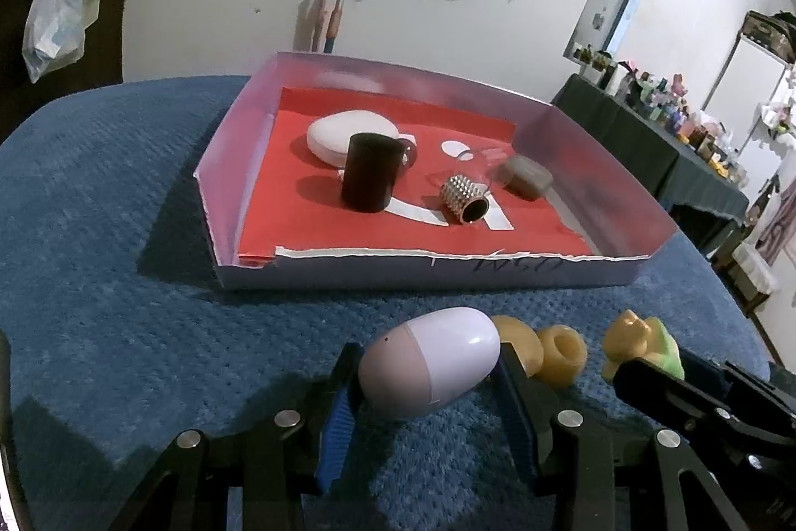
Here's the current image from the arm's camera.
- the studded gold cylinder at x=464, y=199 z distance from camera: 23 cm
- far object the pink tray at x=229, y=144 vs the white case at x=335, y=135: The white case
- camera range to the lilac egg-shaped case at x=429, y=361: 9 cm
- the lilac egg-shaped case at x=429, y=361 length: 4 cm
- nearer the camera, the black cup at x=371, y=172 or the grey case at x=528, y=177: The black cup
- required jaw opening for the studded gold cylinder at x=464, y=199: 4 cm
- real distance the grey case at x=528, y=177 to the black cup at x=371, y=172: 16 cm
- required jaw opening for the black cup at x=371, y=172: 3 cm
